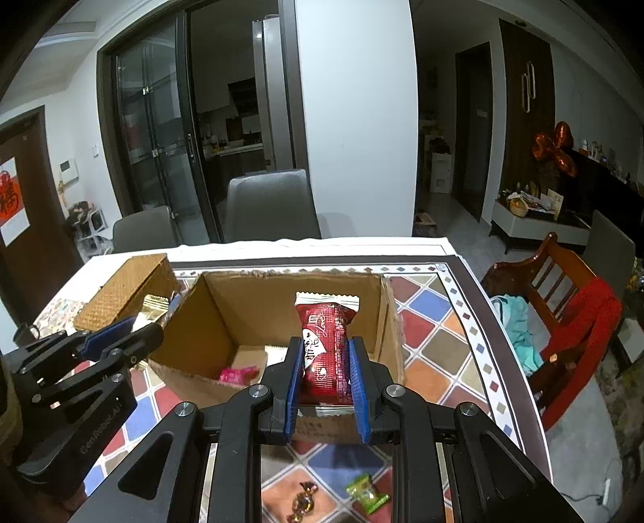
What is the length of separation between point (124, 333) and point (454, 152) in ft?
12.009

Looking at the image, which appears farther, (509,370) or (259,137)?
(259,137)

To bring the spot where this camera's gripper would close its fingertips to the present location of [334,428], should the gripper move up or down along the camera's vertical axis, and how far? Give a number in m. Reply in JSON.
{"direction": "down", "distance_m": 0.102}

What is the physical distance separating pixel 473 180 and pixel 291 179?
2.511 meters

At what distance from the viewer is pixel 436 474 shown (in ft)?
0.140

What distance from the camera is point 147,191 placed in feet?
4.890

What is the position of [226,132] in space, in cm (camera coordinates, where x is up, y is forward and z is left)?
(222.4, 313.4, 152.8)

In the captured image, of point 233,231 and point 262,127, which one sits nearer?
point 233,231

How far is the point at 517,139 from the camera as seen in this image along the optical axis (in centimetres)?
150.0

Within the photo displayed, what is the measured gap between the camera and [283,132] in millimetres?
1268

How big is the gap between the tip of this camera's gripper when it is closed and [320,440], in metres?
0.184

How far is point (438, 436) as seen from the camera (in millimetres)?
63

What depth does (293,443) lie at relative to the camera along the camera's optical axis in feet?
0.832

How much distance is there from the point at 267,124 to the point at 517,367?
5.469ft

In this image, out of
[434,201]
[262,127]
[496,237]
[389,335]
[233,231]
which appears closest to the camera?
[389,335]

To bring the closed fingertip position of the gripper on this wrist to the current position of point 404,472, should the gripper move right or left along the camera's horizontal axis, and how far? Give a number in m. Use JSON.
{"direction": "right", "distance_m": 0.019}

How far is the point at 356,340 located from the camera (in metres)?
0.113

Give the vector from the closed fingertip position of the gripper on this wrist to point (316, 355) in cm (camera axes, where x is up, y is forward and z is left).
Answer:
(0.1, -2.0, 0.5)

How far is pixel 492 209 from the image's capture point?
198.5 centimetres

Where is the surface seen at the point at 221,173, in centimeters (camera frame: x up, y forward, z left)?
(152.4, 320.8, 152.8)

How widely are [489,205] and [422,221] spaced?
1005 mm

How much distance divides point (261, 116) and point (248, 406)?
1.673 meters

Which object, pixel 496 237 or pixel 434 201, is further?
pixel 434 201

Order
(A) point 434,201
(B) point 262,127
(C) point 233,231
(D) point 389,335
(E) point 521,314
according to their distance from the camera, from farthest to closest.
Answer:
(A) point 434,201 → (B) point 262,127 → (C) point 233,231 → (E) point 521,314 → (D) point 389,335

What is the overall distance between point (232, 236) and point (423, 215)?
62.01 inches

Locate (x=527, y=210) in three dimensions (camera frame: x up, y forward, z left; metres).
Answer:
(0.566, 1.541, -1.718)

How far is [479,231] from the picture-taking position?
2.203 meters
